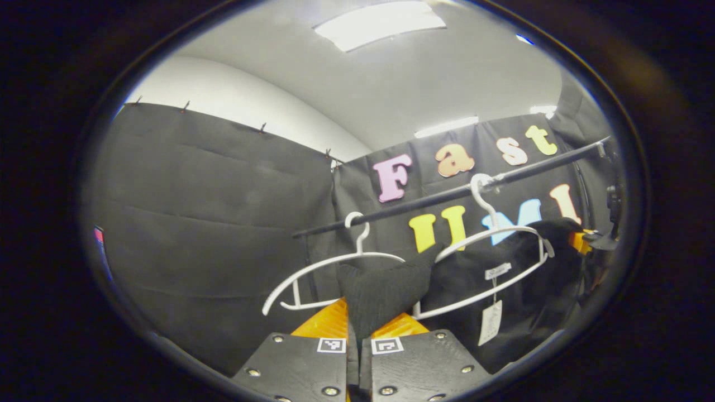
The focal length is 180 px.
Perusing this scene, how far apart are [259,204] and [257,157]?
372mm

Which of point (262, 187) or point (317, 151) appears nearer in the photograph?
point (262, 187)

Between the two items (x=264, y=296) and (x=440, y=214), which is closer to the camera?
(x=264, y=296)

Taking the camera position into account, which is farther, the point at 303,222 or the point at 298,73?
the point at 298,73

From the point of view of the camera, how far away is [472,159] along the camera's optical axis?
932 millimetres

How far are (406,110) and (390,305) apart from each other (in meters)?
2.901

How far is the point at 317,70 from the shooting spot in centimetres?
161.8

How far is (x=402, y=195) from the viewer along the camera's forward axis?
3.671ft

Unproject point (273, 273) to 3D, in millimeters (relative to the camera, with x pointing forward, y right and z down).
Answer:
(780, -434, 417)

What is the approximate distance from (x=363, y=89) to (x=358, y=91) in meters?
0.076

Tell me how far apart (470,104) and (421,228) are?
2497mm

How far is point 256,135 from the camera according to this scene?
1.034 metres

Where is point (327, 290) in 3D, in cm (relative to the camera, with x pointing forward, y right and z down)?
(94.9, -18.3, 60.5)

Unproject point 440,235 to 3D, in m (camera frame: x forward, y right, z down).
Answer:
(0.886, 0.450, 0.204)

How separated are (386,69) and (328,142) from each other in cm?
136.5

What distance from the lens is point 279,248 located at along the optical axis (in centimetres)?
86.6

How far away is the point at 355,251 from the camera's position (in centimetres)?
107.0

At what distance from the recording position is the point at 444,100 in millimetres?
2006

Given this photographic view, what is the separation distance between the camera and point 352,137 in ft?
9.213

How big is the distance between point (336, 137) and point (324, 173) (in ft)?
4.052

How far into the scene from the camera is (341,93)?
205.3 centimetres

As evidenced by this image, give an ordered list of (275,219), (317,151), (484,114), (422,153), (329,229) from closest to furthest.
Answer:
(329,229) → (275,219) → (422,153) → (317,151) → (484,114)

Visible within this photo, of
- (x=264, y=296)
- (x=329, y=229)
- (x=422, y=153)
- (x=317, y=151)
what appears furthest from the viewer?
(x=317, y=151)
